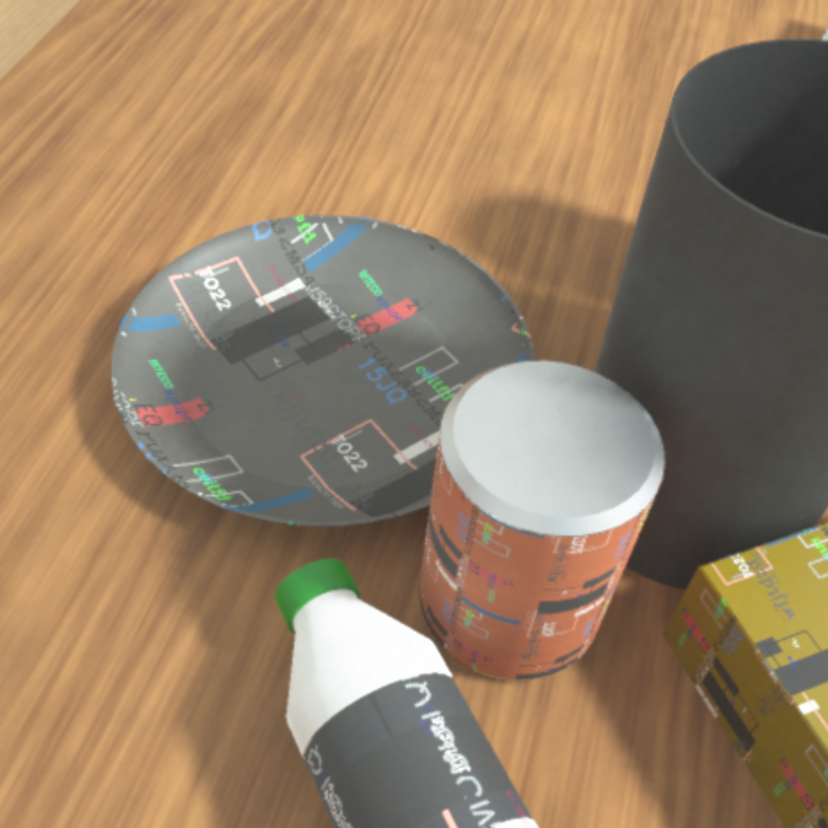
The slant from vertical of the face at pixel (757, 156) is 0 degrees.
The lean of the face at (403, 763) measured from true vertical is 78 degrees.
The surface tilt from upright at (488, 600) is 0 degrees.
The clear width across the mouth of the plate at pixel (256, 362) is 19.5 centimeters.
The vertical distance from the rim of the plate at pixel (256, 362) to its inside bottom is 1.9 centimeters.
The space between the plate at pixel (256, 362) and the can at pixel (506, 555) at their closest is 0.8 centimeters.
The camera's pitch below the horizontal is 50 degrees.
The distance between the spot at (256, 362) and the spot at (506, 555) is 20.8 centimeters.
